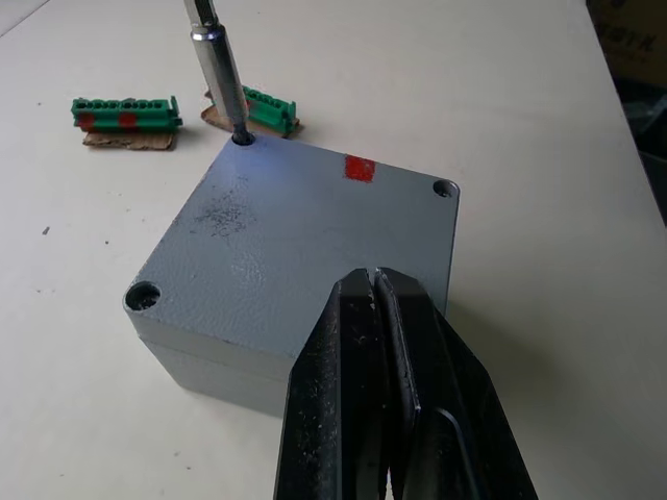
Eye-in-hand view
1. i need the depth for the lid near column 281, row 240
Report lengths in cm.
11.3 cm.
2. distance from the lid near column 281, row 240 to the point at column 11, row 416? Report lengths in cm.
10.8 cm.
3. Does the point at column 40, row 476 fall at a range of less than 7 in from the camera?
Yes.
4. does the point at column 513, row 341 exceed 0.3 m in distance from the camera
No.
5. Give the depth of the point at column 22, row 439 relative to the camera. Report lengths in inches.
5.0 in.
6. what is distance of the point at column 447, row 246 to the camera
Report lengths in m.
0.115 m.
